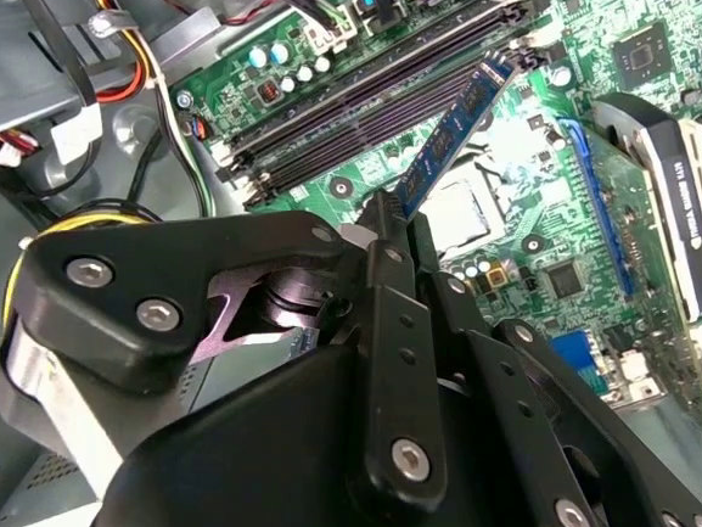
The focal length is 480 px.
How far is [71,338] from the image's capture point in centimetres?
7.0

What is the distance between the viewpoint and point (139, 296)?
7.5cm

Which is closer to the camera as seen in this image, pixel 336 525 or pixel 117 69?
pixel 336 525

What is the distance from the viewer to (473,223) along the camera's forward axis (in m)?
0.25

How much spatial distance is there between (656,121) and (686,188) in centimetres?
2.6

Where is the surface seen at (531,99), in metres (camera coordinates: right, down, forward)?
(0.082, -0.075, 0.217)

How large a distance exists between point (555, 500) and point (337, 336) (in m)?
0.05

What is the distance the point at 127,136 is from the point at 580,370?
0.27 meters

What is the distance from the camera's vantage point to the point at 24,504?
17.6 cm

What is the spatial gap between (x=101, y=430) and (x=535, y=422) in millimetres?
69

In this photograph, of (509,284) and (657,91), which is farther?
(509,284)

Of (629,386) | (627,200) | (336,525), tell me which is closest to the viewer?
(336,525)

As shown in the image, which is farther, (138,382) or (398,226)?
(398,226)

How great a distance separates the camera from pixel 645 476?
0.09 m

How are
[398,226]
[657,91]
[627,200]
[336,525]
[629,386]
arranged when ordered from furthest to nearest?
[629,386]
[657,91]
[627,200]
[398,226]
[336,525]

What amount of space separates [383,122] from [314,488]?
0.19 metres

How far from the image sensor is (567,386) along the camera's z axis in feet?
0.35

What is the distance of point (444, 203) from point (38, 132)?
18.7cm

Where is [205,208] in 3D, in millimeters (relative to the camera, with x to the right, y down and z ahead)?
(-75, -28, 248)

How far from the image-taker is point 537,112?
0.22m

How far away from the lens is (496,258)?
0.852 feet

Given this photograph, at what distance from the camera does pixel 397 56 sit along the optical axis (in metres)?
0.19

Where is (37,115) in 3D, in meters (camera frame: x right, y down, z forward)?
(-0.095, -0.045, 0.145)
